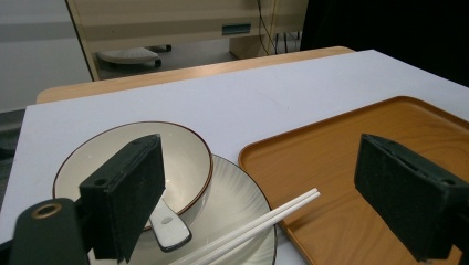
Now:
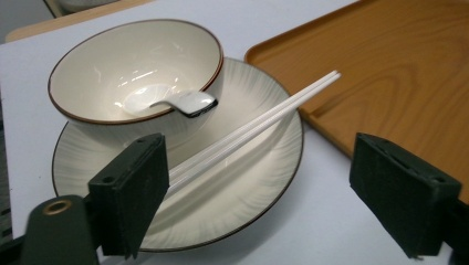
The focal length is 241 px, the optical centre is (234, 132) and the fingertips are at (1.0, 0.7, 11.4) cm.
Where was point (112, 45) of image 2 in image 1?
[121, 140]
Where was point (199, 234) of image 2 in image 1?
out of view
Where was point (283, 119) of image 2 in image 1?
[259, 235]
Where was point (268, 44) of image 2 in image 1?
[264, 143]
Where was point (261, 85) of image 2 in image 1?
[247, 190]
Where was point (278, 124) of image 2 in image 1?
[253, 238]
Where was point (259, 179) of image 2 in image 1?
out of view
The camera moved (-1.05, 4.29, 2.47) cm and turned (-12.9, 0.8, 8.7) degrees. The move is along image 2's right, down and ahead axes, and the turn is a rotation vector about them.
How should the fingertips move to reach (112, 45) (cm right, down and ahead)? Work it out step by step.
Match in image 1: (121, 140)
Lens distortion: small
Without the rotation = (121, 140) rotated by (12.9, -0.8, -8.7) degrees = (114, 103)
Shift in y = 103 - 45 = 58 px
Pixels from centre = 103 - 132 = -29 px
Depth = (focal length · move down - pixels from centre · move ahead) / shift = (241 · 4.29 - (-29) · 2.47) / 58 = (1033.89 - (-71.63)) / 58 = 1105.52 / 58 = 19.1 cm
Right of the camera = (x - centre x) · depth / focal length = (112 - 234) · 19.1 / 241 = -9.7 cm
Down from the camera = (y - centre y) · depth / focal length = (45 - 132) · 19.1 / 241 = -6.9 cm
From the fingertips = (right, down, depth) - fingertips = (-9.7, -6.9, 19.1) - (1.0, 0.7, 11.4) = (-10.7, -7.6, 7.7) cm
Would the fingertips close on that exact spot? no
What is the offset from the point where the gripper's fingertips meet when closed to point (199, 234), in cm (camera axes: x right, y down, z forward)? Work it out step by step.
Match in image 1: out of view, so can't triangulate
Depth by eye ≈ 14.2 cm
Right of the camera = (x - centre x) · depth / focal length = (199 - 234) · 14.2 / 241 = -2.1 cm
Down from the camera = (y - centre y) · depth / focal length = (234 - 132) · 14.2 / 241 = 6.0 cm
From the fingertips = (right, down, depth) - fingertips = (-2.1, 6.0, 14.2) - (1.0, 0.7, 11.4) = (-3.1, 5.3, 2.8) cm
Would the fingertips close on that exact spot? no
